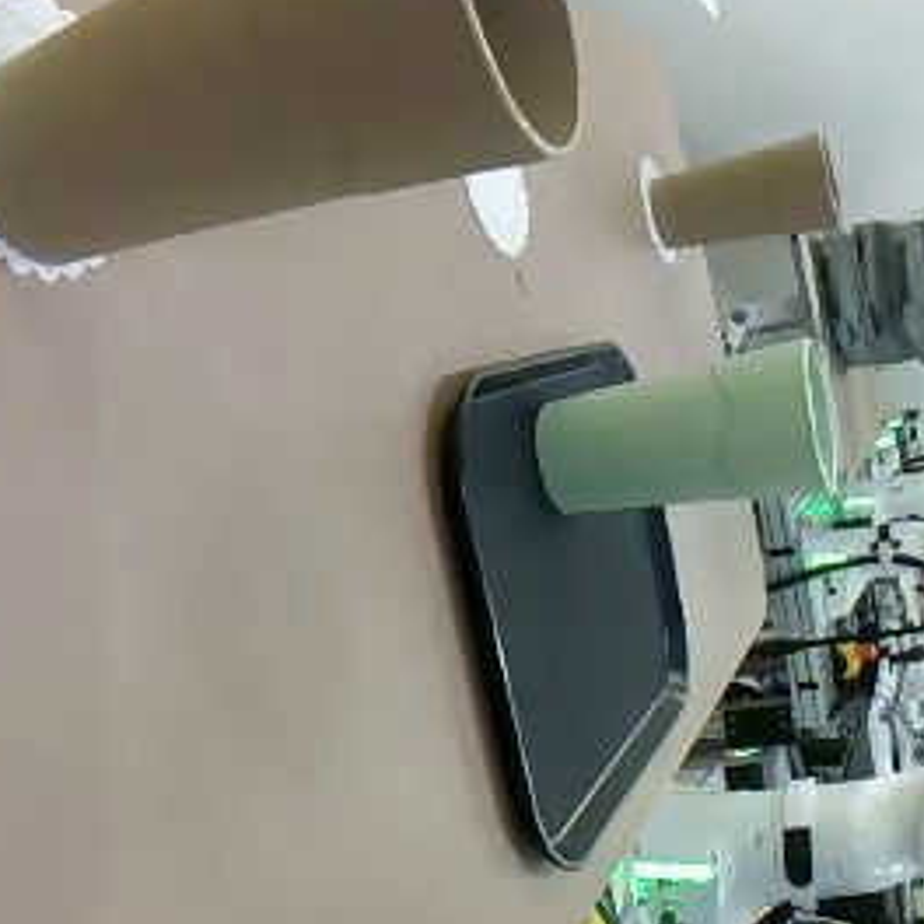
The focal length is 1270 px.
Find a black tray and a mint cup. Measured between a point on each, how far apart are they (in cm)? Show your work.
Black tray: at (572, 596), depth ≈ 73.0 cm
Mint cup: at (743, 428), depth ≈ 65.4 cm
Difference in the image plane ≈ 12.5 cm
Depth difference = 73.0 − 65.4 = 7.6 cm
Total distance = √(difference in the image plane² + depth difference²) = √(12.5² + 7.6²) = 14.6 cm
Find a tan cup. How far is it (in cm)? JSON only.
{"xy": [376, 43], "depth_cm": 26.4}
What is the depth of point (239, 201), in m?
0.314
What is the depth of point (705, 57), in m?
2.422
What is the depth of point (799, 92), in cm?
241.7
